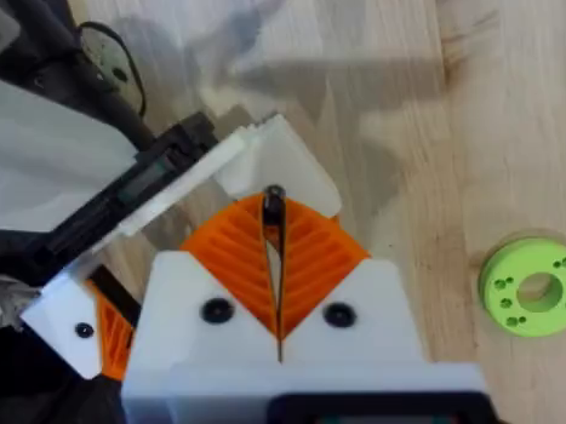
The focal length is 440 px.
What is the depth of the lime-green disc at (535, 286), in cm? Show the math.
True size: about 8.9 cm
Edge pixels: (535, 238), (535, 336)
Apparent size = 336 - 238 = 98 px
Depth = focal length * true size / apparent size = 440 * 8.9 / 98 = 40.0 cm
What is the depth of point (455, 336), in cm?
41.7
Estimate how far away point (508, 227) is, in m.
0.386
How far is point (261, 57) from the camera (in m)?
0.365
